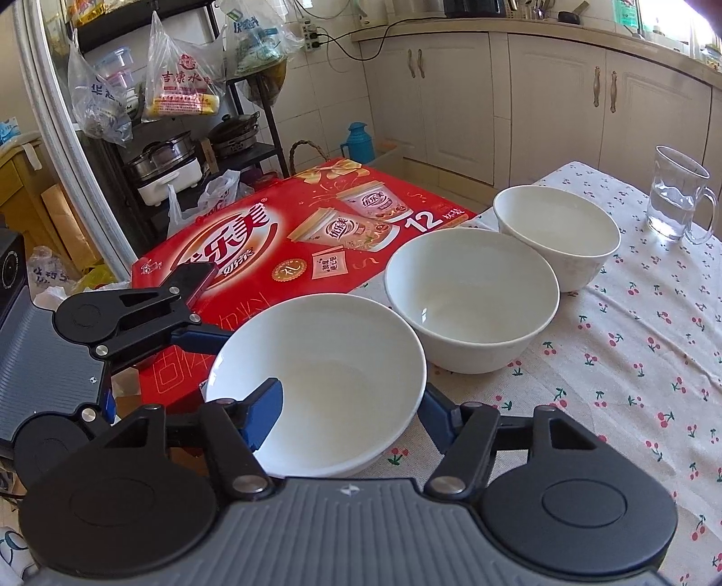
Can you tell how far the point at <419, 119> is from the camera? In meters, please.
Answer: Approximately 1.398 meters.
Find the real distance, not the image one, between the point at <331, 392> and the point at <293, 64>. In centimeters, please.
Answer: Approximately 161.7 centimeters.
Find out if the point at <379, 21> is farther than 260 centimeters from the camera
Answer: Nope.
